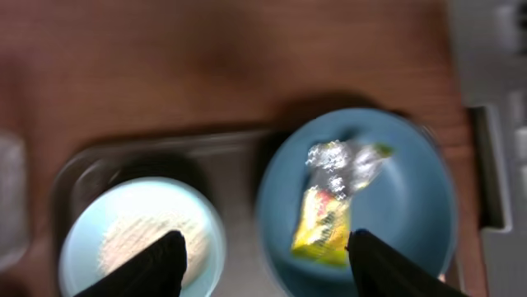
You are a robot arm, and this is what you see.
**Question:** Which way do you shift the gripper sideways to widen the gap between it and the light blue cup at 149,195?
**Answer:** right

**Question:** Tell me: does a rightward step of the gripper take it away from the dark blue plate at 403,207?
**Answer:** No

